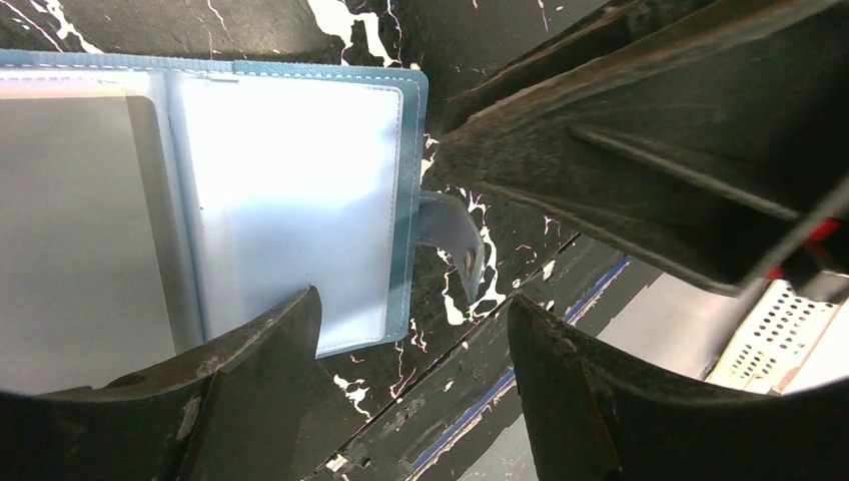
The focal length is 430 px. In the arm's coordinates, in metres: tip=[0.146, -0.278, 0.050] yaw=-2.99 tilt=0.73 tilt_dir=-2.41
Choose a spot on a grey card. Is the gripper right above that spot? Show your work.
Grey card: at (80, 230)
Where the gripper would land: (375, 268)
Gap right in the image ≈ -0.082 m
Gap up in the image ≈ 0.039 m
Image right, in the arm's axes = (cos(yaw), sin(yaw)) = (cos(-2.99), sin(-2.99)) = (-0.989, -0.151)
Image up, in the arm's axes = (-sin(yaw), cos(yaw)) = (0.151, -0.989)
Move = gap right · image right + gap up · image up = -0.082 · (-0.989, -0.151) + 0.039 · (0.151, -0.989) = (0.087, -0.026) m
New position = tip + move = (0.146, -0.278) + (0.087, -0.026) = (0.233, -0.304) m
Length of the move = √(0.087² + (-0.026)²) = 0.091 m
Lined up (within 0.02 m)? 0.091 ≥ 0.02, so no
